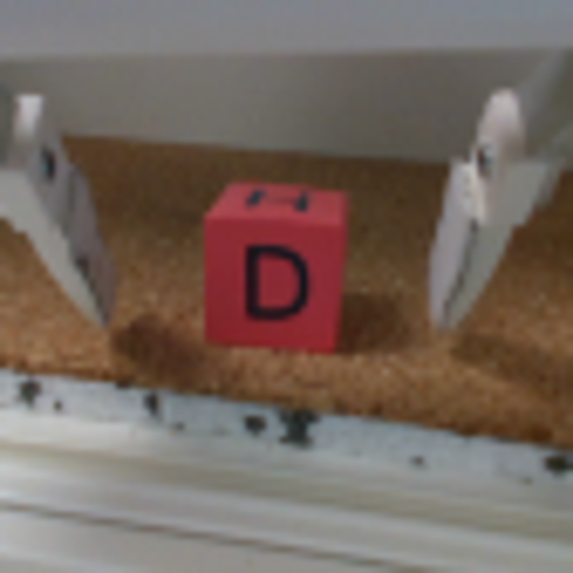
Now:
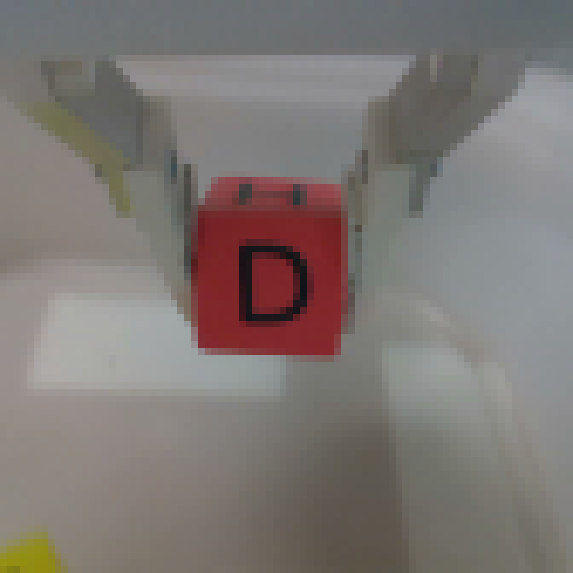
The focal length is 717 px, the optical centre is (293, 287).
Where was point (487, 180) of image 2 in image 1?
out of view
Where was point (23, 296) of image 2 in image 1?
out of view
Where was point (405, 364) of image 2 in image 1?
out of view
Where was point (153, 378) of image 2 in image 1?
out of view
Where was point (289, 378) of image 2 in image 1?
out of view
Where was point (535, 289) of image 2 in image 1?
out of view
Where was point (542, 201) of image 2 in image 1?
out of view
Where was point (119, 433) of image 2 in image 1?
out of view
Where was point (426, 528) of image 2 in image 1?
out of view
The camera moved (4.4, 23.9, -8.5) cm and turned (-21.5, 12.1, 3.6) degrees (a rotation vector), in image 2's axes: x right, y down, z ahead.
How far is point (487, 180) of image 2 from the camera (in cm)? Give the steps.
Same point in image 1: out of view, so can't triangulate
Estimated depth ≈ 28.5 cm
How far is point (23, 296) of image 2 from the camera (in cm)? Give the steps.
Same point in image 1: out of view, so can't triangulate
Estimated depth ≈ 30.3 cm
